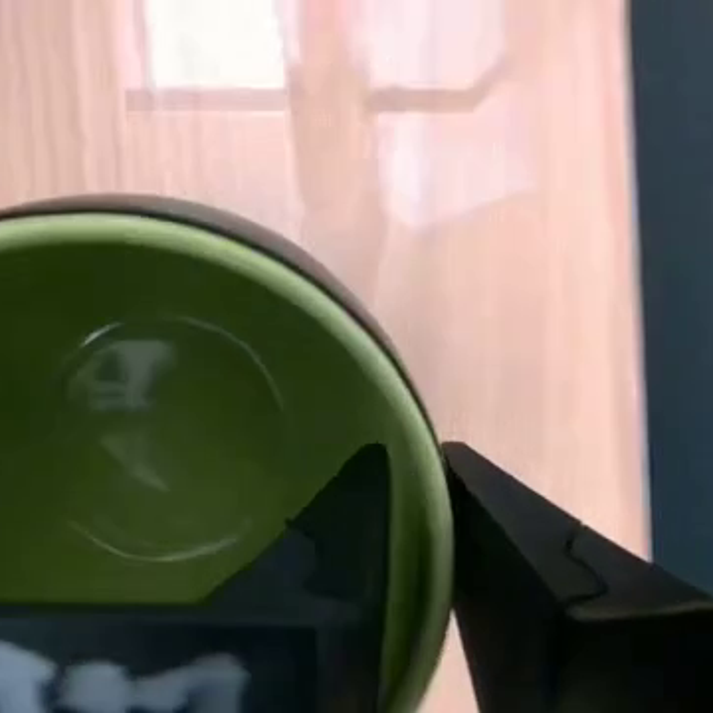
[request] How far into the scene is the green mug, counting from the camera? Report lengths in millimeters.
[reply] 132
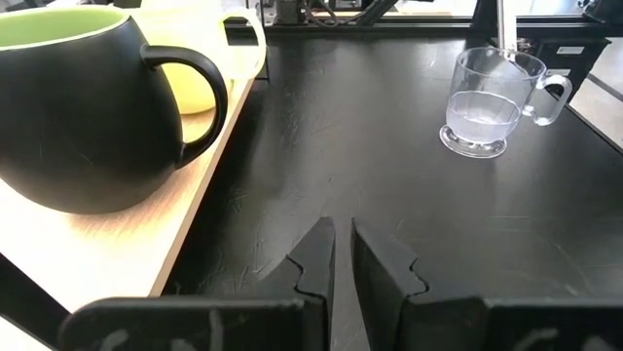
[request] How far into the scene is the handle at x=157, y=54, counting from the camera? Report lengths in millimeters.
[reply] 177
